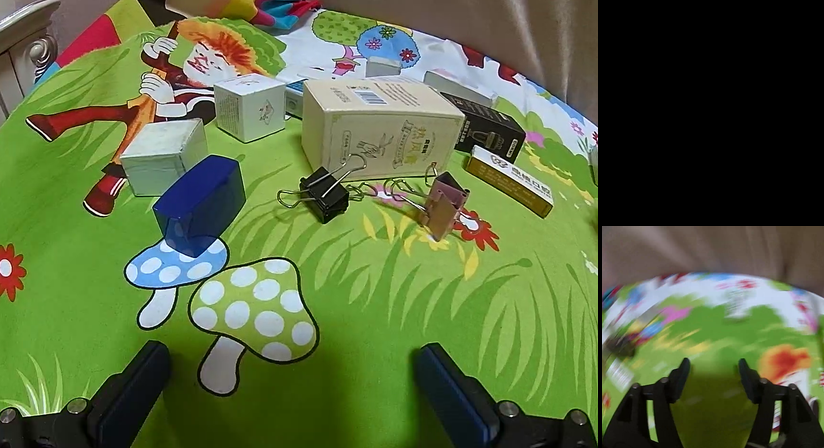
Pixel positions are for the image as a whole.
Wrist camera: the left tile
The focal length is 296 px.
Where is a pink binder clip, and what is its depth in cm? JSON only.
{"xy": [444, 205], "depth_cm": 13.8}
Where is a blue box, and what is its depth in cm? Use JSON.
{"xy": [203, 210], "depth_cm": 13.3}
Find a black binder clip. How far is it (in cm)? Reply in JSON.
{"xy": [322, 195], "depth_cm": 14.9}
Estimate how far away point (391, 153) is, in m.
0.166
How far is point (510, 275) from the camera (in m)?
0.136
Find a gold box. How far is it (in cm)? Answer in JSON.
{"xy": [511, 179], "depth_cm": 17.1}
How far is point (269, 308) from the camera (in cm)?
12.5
